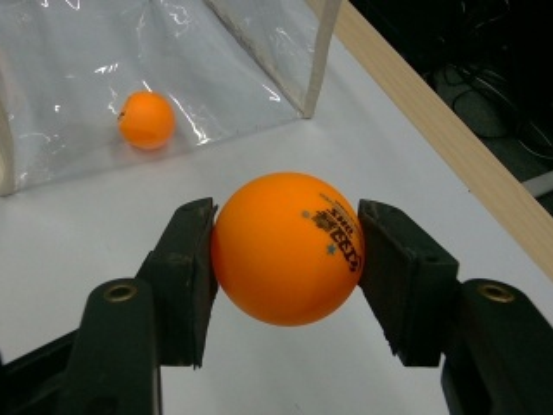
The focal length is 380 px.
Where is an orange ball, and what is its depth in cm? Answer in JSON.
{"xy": [287, 249], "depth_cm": 8.2}
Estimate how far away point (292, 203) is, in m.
0.086
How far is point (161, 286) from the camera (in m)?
0.074
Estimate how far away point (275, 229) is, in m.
0.083
